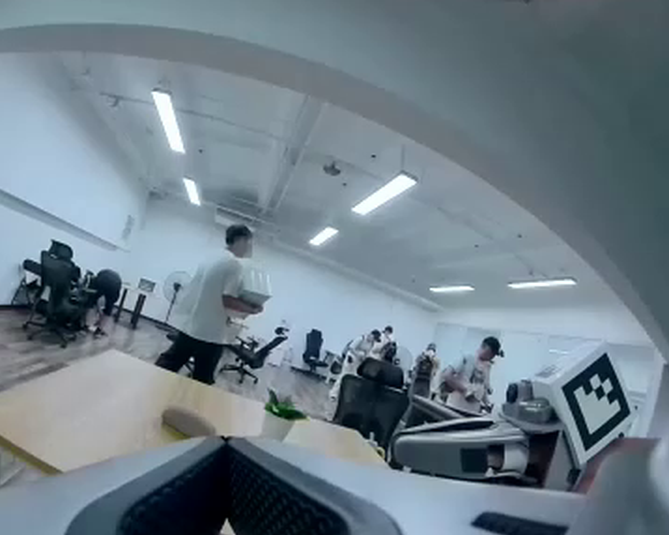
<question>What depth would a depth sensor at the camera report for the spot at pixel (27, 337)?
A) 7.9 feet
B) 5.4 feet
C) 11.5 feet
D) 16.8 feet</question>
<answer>B</answer>
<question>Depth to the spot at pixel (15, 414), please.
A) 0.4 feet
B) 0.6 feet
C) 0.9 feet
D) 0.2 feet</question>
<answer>C</answer>
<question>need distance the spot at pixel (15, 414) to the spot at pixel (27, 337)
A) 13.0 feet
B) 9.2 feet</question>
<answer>B</answer>
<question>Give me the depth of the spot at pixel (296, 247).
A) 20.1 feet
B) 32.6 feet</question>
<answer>A</answer>
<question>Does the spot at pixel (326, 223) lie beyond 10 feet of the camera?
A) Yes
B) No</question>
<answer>A</answer>
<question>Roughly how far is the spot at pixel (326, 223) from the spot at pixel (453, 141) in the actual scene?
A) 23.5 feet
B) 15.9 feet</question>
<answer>B</answer>
